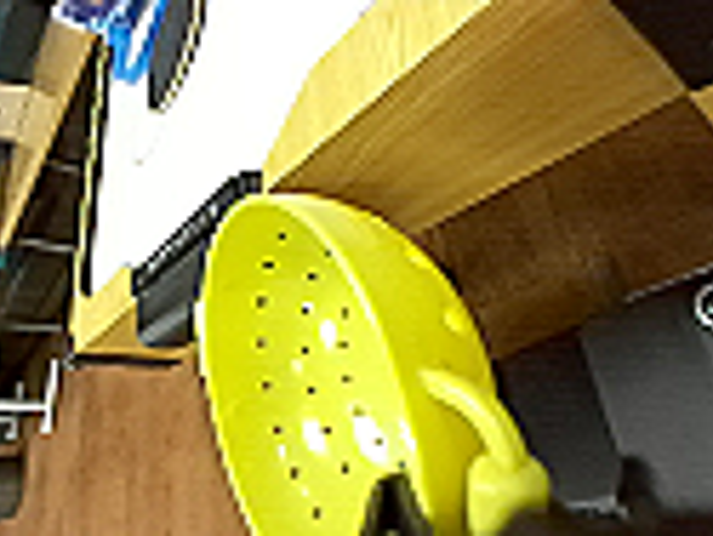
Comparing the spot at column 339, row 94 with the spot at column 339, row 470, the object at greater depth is the spot at column 339, row 94.
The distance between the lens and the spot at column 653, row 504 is 54 cm.
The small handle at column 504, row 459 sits 11 cm from the camera.
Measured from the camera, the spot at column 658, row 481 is 55 cm away.
